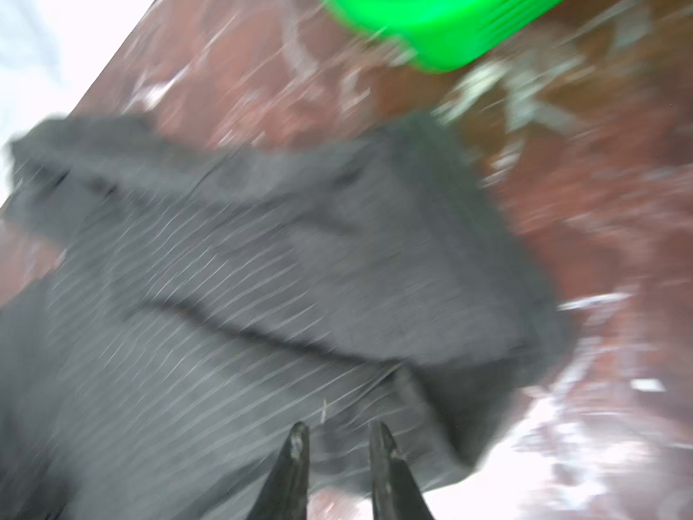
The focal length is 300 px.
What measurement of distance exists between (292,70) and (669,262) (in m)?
0.292

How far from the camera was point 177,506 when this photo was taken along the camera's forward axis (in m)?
0.260

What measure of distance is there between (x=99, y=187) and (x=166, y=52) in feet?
0.529

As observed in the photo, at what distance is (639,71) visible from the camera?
180 millimetres

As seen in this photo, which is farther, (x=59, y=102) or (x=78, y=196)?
(x=59, y=102)

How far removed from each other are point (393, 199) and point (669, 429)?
7.54 inches

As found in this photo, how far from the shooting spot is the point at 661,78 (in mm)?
176

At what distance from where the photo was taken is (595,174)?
7.24 inches

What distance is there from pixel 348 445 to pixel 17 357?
0.524 metres

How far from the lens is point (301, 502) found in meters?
0.071

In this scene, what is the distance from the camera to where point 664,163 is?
17.3 centimetres

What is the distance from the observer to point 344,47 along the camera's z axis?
251 millimetres

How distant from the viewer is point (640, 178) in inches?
6.94

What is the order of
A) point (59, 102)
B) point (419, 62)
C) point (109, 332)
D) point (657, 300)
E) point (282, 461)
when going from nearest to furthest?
point (282, 461) → point (657, 300) → point (419, 62) → point (109, 332) → point (59, 102)

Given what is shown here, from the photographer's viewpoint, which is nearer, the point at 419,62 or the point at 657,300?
the point at 657,300

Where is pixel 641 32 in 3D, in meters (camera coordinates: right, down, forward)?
(0.168, -0.122, 0.181)

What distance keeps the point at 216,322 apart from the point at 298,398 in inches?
3.97

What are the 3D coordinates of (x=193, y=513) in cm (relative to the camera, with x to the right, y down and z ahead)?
(-13.1, 20.4, 25.1)

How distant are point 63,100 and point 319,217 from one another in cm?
46.8

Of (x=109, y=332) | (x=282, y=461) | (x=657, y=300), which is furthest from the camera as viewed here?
(x=109, y=332)

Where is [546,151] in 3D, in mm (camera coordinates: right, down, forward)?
(125, -64, 194)

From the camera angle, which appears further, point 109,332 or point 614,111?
point 109,332

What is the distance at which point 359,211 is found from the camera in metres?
0.226
